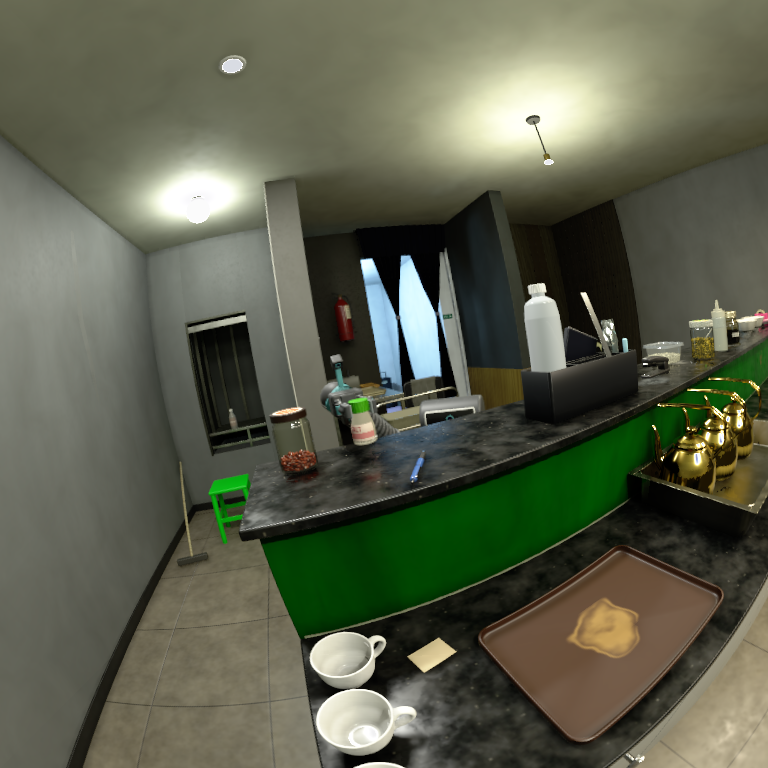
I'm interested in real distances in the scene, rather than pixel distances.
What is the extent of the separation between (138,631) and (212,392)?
8.973ft

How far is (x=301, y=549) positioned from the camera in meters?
0.455

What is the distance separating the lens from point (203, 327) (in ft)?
10.080

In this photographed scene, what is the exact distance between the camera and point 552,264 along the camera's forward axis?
452.4 cm

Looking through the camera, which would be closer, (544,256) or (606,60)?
(606,60)

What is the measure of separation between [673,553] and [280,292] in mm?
2499

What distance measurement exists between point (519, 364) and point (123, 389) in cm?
357.8

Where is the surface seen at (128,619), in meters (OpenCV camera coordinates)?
(-1.511, 1.393, 1.315)

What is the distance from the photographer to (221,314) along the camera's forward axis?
312.3 centimetres

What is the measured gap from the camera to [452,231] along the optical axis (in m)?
3.956

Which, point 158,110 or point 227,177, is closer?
point 158,110

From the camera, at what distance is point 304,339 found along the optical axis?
2417 mm

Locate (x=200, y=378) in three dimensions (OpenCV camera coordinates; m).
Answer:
(-1.925, -0.058, 3.293)

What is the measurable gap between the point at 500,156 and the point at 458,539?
2.940 metres

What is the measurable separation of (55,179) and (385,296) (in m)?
6.793

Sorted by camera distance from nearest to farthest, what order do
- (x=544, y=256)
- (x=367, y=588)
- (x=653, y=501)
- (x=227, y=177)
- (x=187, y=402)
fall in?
(x=367, y=588), (x=653, y=501), (x=227, y=177), (x=187, y=402), (x=544, y=256)

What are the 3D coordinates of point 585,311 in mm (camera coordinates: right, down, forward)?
(2872, -1033, 4301)

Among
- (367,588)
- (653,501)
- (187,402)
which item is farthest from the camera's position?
(187,402)

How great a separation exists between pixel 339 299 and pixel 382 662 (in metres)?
3.711

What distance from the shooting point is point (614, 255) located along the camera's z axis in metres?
3.546

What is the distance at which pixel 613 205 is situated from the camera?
329.6 cm

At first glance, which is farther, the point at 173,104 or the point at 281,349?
the point at 281,349

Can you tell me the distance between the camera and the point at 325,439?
250.3 cm
